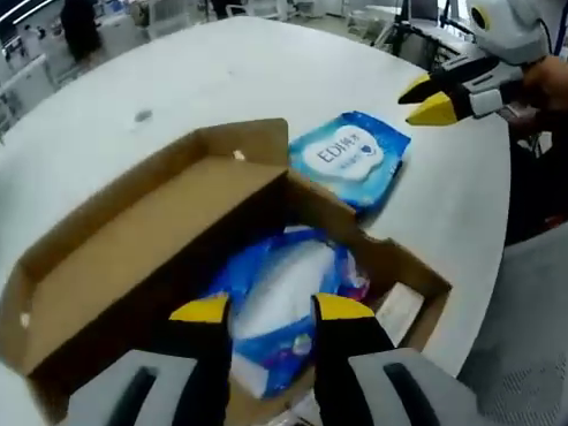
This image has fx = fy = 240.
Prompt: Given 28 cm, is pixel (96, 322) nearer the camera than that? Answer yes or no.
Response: yes

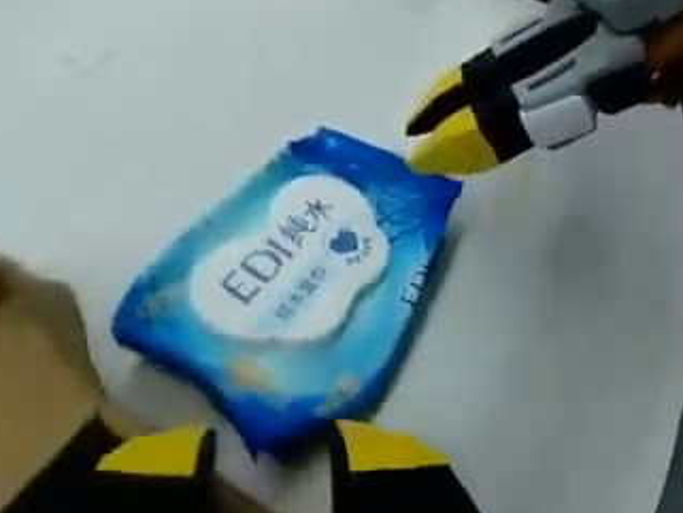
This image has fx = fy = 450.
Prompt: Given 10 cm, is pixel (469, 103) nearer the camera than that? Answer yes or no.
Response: no

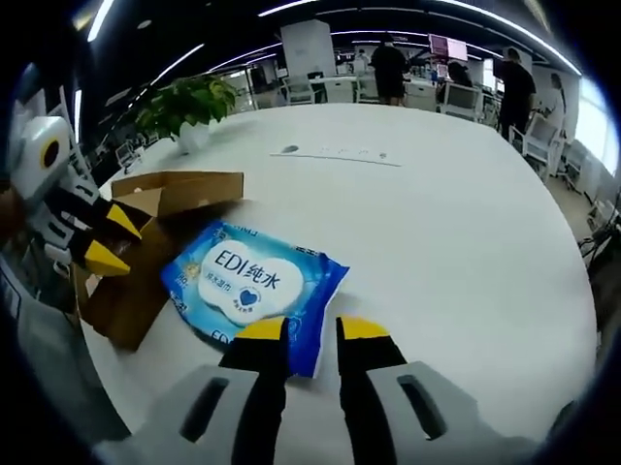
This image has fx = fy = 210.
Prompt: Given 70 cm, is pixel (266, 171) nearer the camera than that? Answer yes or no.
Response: yes

